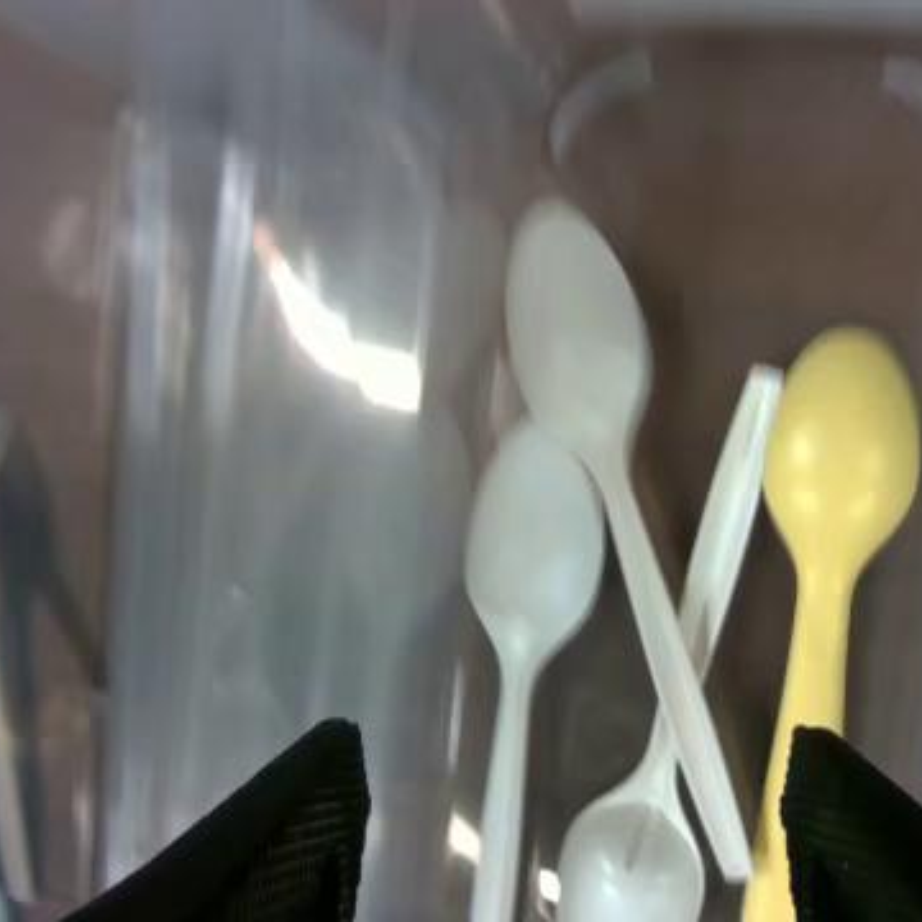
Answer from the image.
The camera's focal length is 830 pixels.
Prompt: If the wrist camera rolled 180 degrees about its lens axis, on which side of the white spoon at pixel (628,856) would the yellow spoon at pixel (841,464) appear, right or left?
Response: Left

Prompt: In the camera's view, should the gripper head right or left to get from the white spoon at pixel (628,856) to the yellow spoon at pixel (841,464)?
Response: Right

